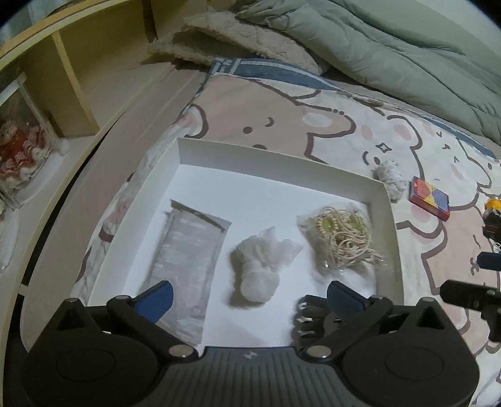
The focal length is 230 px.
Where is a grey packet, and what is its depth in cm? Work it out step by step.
Position in the image: (192, 239)
Edges: (152, 265), (212, 280)
Size in the image = √((212 − 152)² + (280 − 265)²) = 62 px
Actual size ≈ 6.7 cm
Depth = focal length × actual size / size in the image = 230 × 6.7 / 62 = 24.9 cm
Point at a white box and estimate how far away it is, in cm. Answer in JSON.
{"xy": [258, 190], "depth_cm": 33.3}
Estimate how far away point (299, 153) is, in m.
0.393
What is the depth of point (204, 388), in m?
0.045
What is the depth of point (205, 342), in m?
0.220
